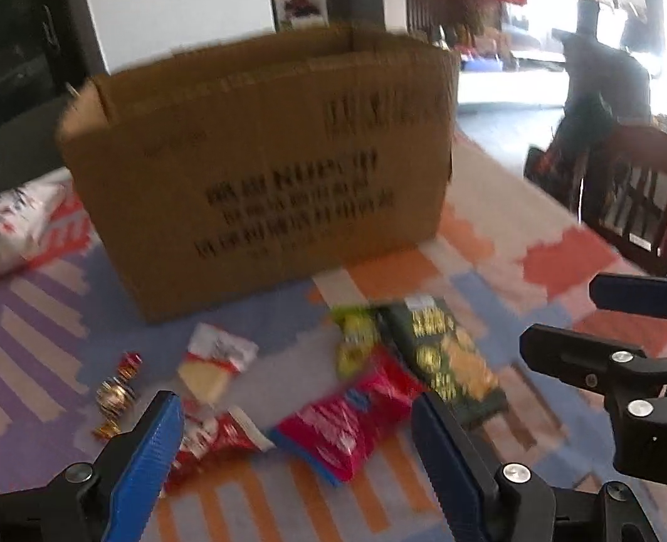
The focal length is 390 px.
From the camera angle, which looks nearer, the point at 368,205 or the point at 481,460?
the point at 481,460

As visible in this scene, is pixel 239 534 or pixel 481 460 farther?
pixel 239 534

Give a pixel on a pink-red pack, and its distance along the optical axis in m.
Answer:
[352, 429], 0.165 m

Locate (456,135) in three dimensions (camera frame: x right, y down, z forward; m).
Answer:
(0.159, -0.175, 0.458)

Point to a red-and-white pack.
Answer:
[214, 441]

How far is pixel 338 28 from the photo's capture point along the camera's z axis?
0.942 ft

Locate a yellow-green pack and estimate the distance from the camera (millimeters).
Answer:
[355,341], 219 millimeters

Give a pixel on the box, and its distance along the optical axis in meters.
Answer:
(264, 153), 0.193 meters

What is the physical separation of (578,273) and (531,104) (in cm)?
277.9

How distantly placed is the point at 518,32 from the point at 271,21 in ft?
7.267

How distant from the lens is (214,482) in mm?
167

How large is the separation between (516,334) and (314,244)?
0.146 meters

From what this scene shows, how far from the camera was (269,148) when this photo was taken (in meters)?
0.193

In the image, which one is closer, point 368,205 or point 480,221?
point 368,205

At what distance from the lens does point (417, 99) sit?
0.204 m

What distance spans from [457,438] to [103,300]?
0.919ft

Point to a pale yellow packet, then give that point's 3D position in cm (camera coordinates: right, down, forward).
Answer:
(214, 366), at (-6.8, 5.5, 20.9)

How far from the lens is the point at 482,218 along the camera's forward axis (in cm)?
32.0

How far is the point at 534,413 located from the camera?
187mm

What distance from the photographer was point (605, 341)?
10.1 cm

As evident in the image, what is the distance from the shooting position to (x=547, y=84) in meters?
2.313

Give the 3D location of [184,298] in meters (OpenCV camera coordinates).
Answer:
(-0.096, 0.017, 0.237)
